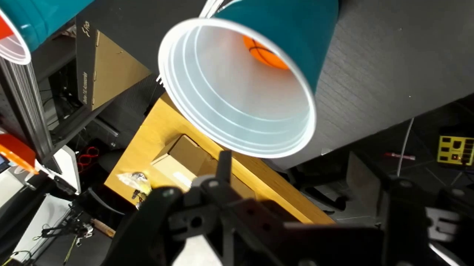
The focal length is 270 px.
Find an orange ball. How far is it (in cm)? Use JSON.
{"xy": [264, 54], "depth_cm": 20.8}
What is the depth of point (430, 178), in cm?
133.0
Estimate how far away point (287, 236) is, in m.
0.08
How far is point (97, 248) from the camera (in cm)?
275.5
